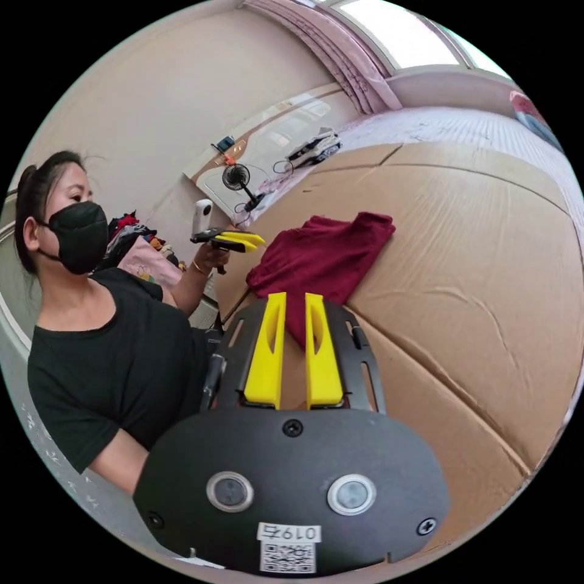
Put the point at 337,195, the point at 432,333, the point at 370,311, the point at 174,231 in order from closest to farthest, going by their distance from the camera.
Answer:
the point at 432,333 → the point at 370,311 → the point at 337,195 → the point at 174,231

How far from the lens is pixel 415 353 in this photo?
0.21 m

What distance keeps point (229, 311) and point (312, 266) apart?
1.226ft

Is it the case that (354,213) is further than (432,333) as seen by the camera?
Yes

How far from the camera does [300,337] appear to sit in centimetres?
33.8

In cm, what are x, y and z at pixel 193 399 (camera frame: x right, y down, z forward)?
(-26.4, 27.1, 36.1)

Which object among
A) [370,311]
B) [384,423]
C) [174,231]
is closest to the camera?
[384,423]

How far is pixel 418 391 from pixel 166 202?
89.27 inches

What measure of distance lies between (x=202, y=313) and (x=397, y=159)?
188.7cm

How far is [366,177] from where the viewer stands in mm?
572

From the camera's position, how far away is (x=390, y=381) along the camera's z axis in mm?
213

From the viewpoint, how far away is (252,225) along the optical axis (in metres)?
1.02

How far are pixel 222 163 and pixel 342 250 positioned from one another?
69.81 inches

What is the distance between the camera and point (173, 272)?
4.188ft

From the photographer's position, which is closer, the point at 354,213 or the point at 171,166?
the point at 354,213

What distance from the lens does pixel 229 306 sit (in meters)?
0.63

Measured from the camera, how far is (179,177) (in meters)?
1.30

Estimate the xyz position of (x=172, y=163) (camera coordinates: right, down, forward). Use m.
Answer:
(-1.279, -1.421, 1.201)

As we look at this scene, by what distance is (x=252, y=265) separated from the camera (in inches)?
26.81

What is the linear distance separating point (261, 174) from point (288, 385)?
187.9cm

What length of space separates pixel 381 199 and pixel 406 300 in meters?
0.37

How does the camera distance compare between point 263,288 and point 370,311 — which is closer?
point 370,311

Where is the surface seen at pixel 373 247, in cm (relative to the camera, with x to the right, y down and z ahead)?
(16.9, -10.4, 32.4)
